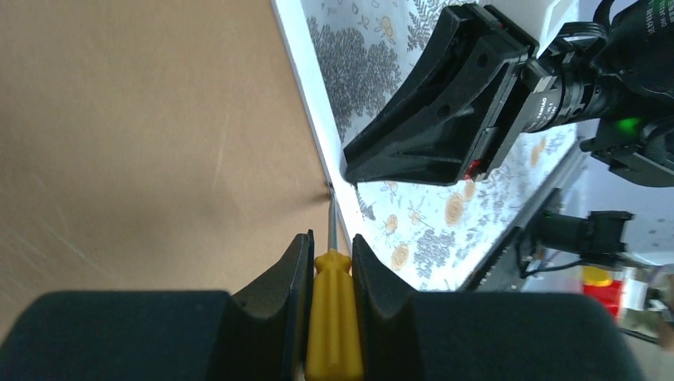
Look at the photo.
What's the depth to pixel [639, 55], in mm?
Its depth is about 187 millimeters.

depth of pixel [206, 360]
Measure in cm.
It's about 3.3 centimeters away.

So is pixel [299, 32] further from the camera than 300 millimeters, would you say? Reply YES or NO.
NO

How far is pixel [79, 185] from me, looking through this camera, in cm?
The depth is 14.2 centimeters.

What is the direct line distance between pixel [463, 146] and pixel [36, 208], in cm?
Around 21.8 centimeters, point to point.

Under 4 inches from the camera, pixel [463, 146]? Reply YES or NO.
NO

